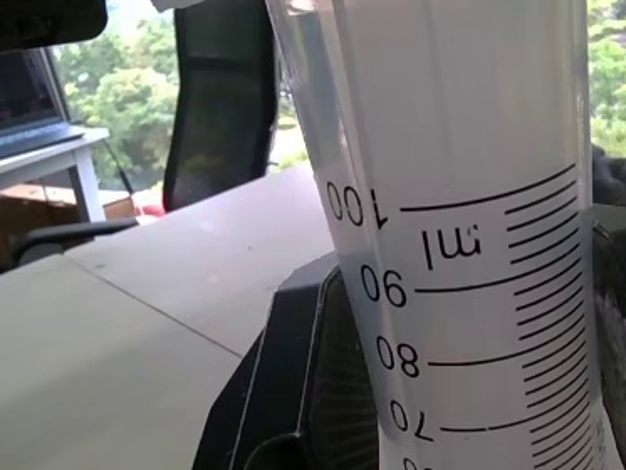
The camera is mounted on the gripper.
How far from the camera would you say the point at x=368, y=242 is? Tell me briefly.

That's 3.2 in.

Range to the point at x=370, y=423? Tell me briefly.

The camera is 3.5 in from the point at x=370, y=423.

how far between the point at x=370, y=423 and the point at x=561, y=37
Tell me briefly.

They're about 2.2 in apart.

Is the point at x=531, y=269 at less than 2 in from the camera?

No

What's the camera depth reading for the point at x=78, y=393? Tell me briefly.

I'd estimate 13.9 in.

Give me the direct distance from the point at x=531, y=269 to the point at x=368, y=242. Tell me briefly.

Close to 0.8 in.

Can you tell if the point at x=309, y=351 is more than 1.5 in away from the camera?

Yes

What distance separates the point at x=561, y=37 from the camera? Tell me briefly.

Looks like 2.9 in.

